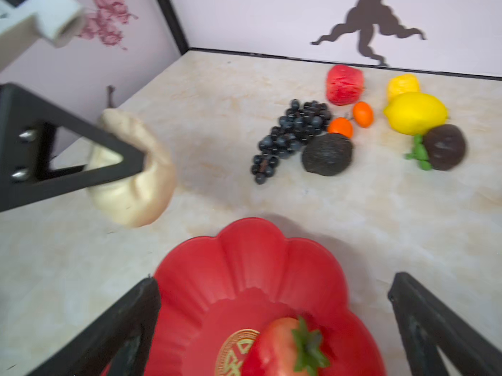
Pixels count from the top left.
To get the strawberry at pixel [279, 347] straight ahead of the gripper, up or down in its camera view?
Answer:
Down
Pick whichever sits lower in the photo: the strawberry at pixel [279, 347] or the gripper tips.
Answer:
The strawberry at pixel [279, 347]
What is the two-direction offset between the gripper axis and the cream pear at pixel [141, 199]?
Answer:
Left: 4.1 in and down: 0.9 in
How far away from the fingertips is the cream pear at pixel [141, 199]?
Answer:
About 5.4 in
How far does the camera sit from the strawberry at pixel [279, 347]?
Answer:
About 8.2 in
